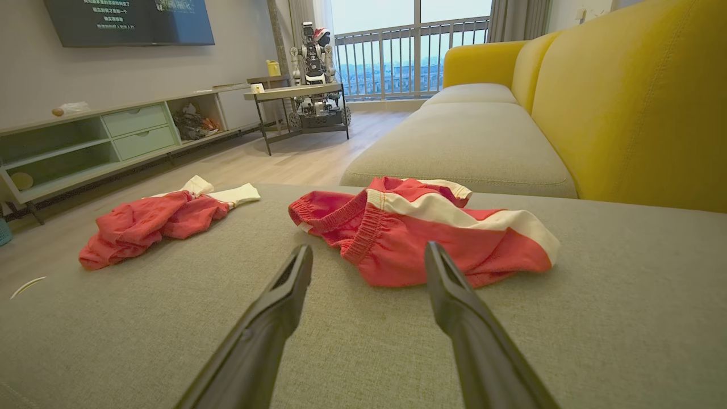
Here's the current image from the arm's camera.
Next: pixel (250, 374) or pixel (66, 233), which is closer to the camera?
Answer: pixel (250, 374)
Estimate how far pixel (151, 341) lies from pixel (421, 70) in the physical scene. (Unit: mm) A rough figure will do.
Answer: 4087 millimetres
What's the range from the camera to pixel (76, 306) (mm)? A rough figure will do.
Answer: 309 millimetres
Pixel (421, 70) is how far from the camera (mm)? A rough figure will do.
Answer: 3603 millimetres
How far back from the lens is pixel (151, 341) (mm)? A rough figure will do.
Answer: 256 millimetres
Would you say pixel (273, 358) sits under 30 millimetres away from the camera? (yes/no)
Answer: no
